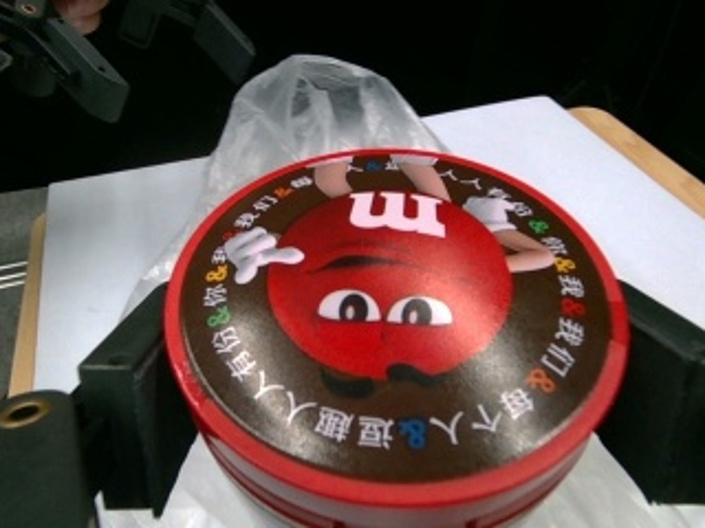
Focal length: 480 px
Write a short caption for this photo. M&M's container between gripper jaws
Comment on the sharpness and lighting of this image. The image is slightly soft, with a bright work surface against a very dark background.
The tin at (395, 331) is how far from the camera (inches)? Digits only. 2.7
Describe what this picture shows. A round red and brown container with a red M&M's character and Chinese text on its lid sits between black gripper jaws, with a clear plastic bag and a white board behind it.
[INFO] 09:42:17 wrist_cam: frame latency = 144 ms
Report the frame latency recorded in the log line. 144 ms
